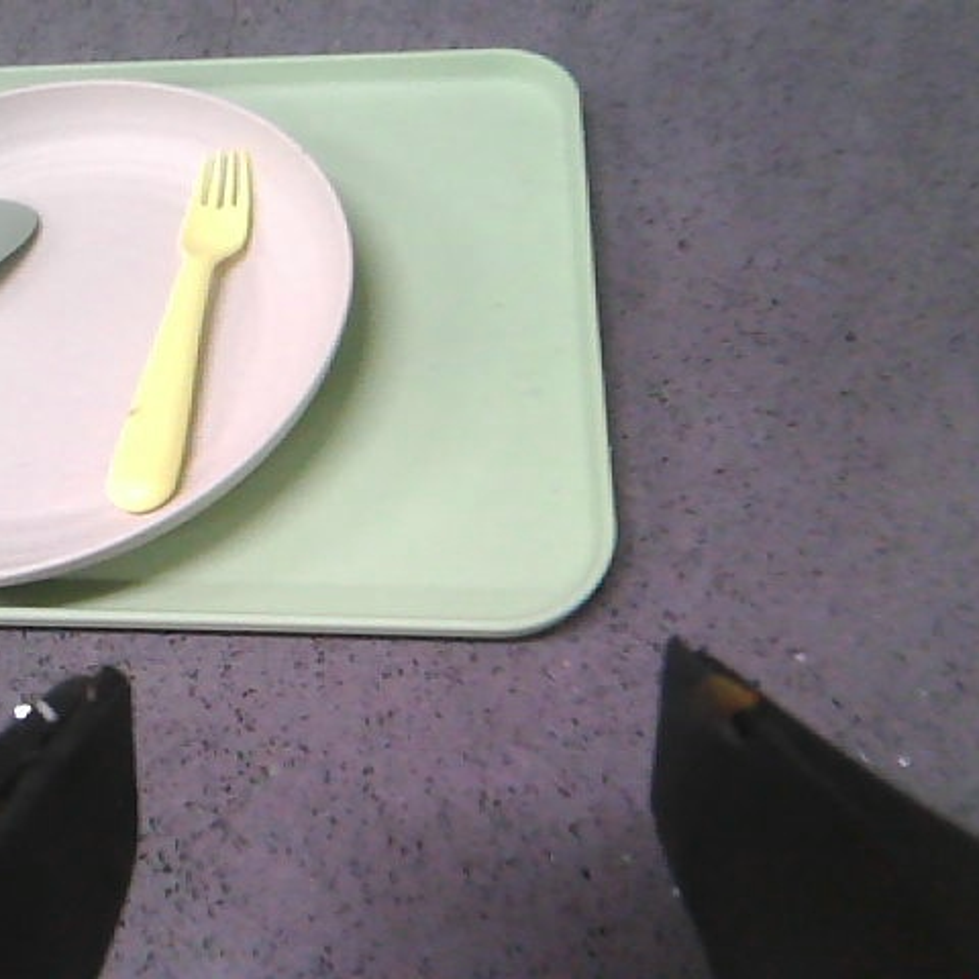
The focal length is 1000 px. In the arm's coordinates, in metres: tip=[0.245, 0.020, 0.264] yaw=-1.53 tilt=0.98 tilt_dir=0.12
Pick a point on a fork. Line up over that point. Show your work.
Fork: pixel (145, 468)
Where the gripper would land: (467, 971)
Offset right in the picture ≈ -0.091 m
Offset up in the picture ≈ 0.142 m
Picture right, in the arm's axes = (cos(yaw), sin(yaw)) = (cos(-1.53), sin(-1.53)) = (0.041, -0.999)
Picture up, in the arm's axes = (-sin(yaw), cos(yaw)) = (0.999, 0.041)
Move = offset right · picture right + offset up · picture up = -0.091 · (0.041, -0.999) + 0.142 · (0.999, 0.041) = (0.138, 0.097) m
Target = tip + move = (0.245, 0.020) + (0.138, 0.097) = (0.383, 0.117) m
Distance to move = √(0.138² + 0.097²) = 0.169 m
Lined up before the move (within 0.02 m)? 0.169 ≥ 0.02, so no
